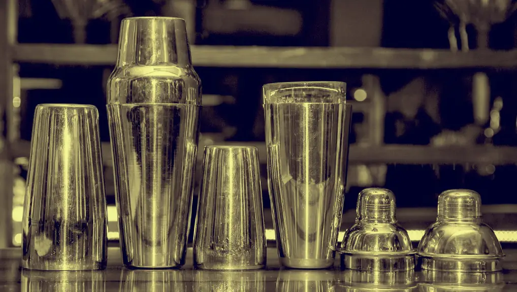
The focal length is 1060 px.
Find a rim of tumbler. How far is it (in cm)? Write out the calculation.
Pixel: (302, 85)
Opposite edges: (263, 89), (346, 86)
Size in pixels = sqrt((346 - 263)^2 + (89 - 86)^2) = 83 px
True size: about 8.6 cm
Distance = focal length * true size / size in pixels = 1060 * 8.6 / 83 = 109.8 cm
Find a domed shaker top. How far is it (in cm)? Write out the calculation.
Pixel: (460, 237)
Opposite edges: (452, 190), (465, 271)
Size in pixels = sqrt((465 - 452)^2 + (271 - 190)^2) = 82 px
True size: about 8.5 cm
Distance = focal length * true size / size in pixels = 1060 * 8.5 / 82 = 109.9 cm
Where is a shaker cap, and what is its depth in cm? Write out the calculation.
Pixel: (459, 205)
Opposite edges: (438, 205), (481, 204)
Size in pixels = sqrt((481 - 438)^2 + (205 - 204)^2) = 43 px
True size: about 4.4 cm
Distance = focal length * true size / size in pixels = 1060 * 4.4 / 43 = 108.5 cm
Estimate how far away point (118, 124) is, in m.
1.090
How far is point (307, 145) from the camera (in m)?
1.094
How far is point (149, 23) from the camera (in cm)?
110.3
